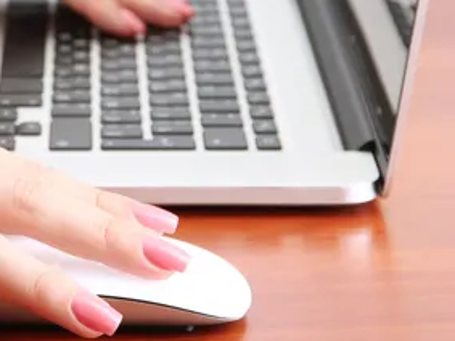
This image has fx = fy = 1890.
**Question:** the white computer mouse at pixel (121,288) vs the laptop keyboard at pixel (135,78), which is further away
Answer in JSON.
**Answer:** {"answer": "laptop keyboard"}

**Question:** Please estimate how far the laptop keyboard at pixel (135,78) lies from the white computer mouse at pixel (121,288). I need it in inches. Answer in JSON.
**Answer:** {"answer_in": 6.5}

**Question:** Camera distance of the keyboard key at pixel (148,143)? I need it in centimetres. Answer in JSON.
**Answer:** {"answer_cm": 67.7}

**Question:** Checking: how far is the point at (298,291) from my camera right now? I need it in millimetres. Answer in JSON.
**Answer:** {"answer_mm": 616}

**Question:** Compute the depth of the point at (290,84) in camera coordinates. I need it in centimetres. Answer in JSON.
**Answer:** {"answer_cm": 72.6}

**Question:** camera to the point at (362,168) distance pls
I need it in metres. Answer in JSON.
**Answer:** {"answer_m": 0.662}

